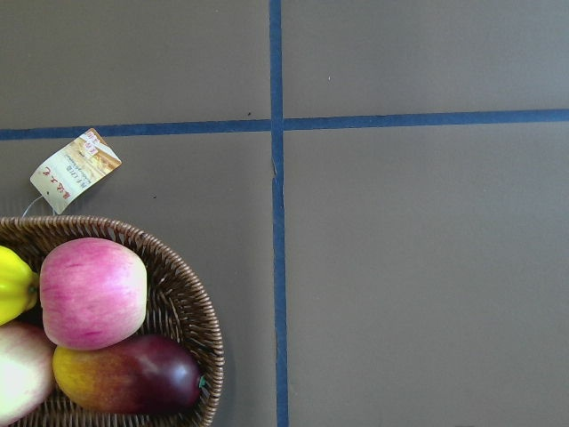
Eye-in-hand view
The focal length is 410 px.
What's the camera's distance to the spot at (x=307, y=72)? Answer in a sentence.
The spot at (x=307, y=72) sits 35.0 centimeters from the camera.

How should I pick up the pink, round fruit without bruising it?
Grip it gently around its sides.

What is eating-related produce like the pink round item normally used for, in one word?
Eating

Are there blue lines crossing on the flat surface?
Yes, two blue lines cross.

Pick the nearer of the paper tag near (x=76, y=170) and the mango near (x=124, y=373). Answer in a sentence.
From the camera's viewpoint, the closer of the paper tag near (x=76, y=170) and the mango near (x=124, y=373) is the mango.

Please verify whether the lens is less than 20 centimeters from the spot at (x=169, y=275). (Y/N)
N.

